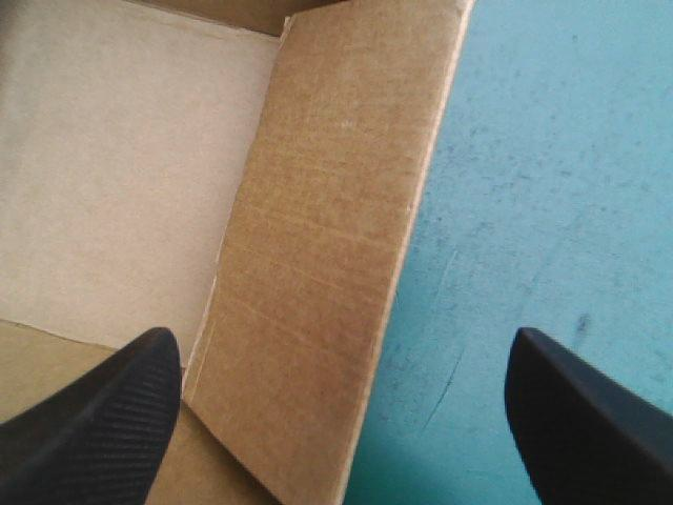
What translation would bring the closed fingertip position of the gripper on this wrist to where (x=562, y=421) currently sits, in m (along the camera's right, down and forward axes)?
(0.040, 0.003, -0.027)

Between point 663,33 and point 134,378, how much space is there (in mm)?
295

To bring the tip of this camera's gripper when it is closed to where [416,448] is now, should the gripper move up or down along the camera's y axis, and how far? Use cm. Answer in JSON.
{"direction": "down", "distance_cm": 7.8}

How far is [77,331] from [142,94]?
0.416ft

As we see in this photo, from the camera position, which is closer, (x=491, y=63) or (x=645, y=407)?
(x=645, y=407)

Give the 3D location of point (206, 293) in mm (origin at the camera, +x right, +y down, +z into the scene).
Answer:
(-66, 33, 267)

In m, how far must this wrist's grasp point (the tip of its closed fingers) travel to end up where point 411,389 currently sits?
0.154

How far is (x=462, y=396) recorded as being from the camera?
0.262m

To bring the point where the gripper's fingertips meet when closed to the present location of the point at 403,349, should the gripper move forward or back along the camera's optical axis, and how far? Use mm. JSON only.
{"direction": "forward", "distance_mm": 142}

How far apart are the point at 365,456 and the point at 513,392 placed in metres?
0.166

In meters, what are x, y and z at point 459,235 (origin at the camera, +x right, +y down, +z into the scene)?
(0.063, 0.004, 0.266)

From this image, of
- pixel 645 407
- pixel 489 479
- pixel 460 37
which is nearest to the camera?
pixel 645 407

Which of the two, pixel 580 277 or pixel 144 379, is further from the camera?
pixel 580 277

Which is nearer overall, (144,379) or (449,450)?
(144,379)

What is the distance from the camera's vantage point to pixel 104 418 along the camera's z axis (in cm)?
8.7

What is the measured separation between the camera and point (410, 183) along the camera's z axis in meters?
0.144

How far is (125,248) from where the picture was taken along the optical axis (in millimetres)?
269

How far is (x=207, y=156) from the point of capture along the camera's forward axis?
10.67 inches

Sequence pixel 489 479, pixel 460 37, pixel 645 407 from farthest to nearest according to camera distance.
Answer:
pixel 489 479 → pixel 460 37 → pixel 645 407

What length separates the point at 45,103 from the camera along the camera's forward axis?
0.271 m

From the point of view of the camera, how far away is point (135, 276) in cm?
26.9

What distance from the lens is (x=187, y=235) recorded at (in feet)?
0.884

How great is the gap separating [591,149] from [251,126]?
0.174 metres

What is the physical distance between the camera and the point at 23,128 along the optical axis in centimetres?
27.1

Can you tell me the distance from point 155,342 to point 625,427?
86mm

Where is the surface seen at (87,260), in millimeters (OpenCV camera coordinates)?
(-127, 17, 269)
